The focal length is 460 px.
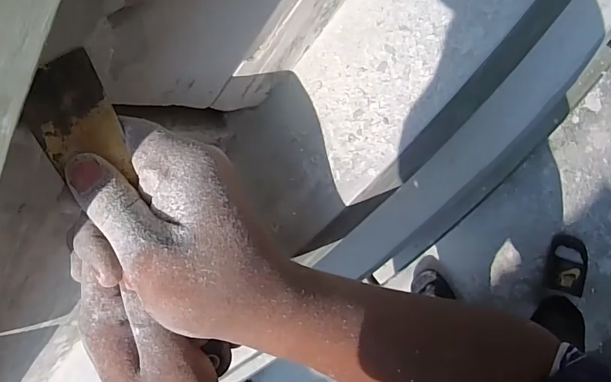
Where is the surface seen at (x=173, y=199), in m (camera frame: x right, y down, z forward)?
(-0.053, 0.003, 0.180)

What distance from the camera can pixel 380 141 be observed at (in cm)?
25.8

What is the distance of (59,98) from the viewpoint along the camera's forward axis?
17.0 centimetres

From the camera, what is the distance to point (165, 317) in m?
0.175

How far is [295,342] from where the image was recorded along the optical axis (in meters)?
0.207

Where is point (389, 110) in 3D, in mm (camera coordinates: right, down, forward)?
(48, -44, 254)

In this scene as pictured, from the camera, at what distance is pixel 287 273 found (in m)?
0.208

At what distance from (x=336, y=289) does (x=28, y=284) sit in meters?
0.231

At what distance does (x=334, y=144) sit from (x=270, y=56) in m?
0.064

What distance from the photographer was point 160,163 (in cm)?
18.3

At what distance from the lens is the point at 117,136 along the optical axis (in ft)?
0.620

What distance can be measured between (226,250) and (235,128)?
144 mm

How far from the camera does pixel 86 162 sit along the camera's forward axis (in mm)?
179

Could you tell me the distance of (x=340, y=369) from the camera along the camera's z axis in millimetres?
219

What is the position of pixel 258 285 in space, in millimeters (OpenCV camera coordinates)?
(-19, 40, 192)
